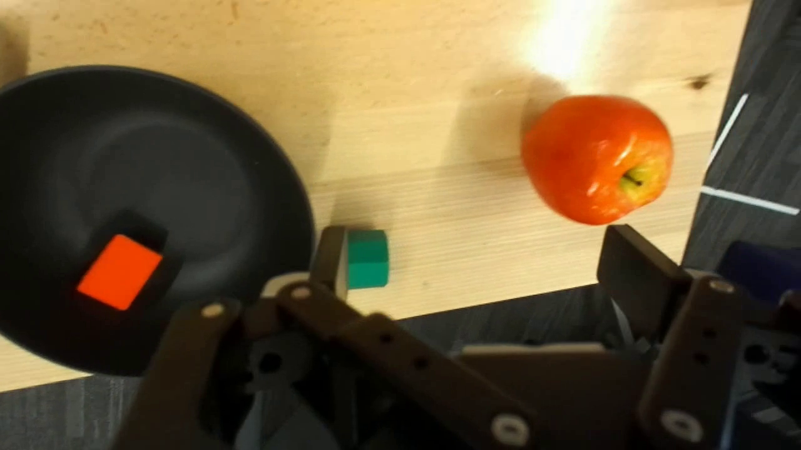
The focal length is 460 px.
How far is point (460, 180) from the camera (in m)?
0.323
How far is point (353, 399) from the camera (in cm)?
9.4
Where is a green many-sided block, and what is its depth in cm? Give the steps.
Position in the image: (368, 247)
Opposite edges: (368, 230), (368, 287)
Apparent span = 287 − 230 = 57 px
Actual span ≈ 3.9 cm
Distance from the camera = focal length × actual span ÷ apparent span = 460 × 3.9 ÷ 57 = 31.5 cm
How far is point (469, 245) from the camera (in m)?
0.349
